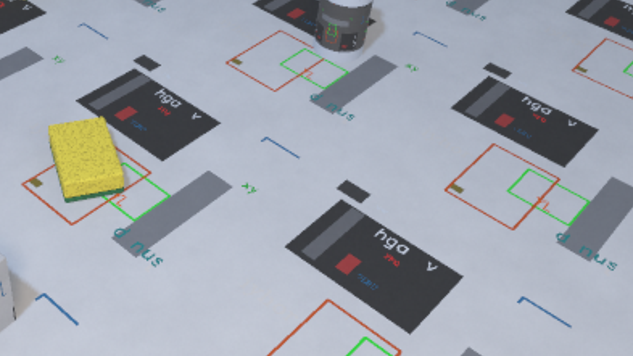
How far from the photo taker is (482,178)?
0.896 metres

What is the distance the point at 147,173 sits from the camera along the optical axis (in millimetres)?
831

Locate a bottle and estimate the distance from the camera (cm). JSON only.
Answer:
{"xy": [345, 8], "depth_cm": 96.5}

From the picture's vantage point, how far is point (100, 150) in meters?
0.805

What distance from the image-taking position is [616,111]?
101.3 cm

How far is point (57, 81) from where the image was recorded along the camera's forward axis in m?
0.918
